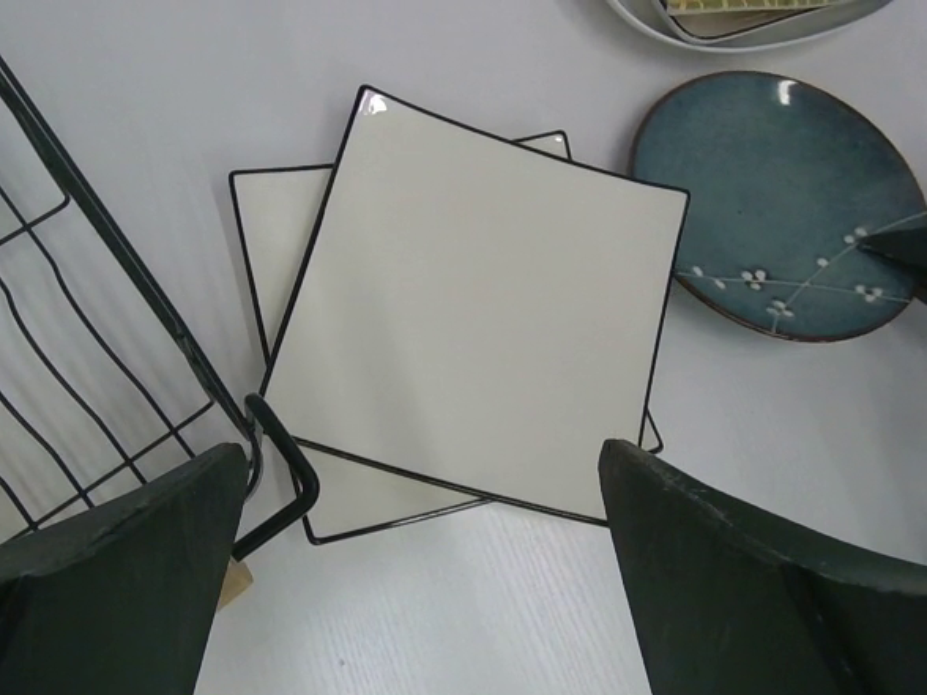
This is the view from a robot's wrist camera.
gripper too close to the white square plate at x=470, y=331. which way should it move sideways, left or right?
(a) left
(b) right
a
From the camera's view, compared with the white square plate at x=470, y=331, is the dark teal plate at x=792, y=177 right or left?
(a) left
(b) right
b
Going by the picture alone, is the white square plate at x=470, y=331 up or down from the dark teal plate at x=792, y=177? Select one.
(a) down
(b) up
a
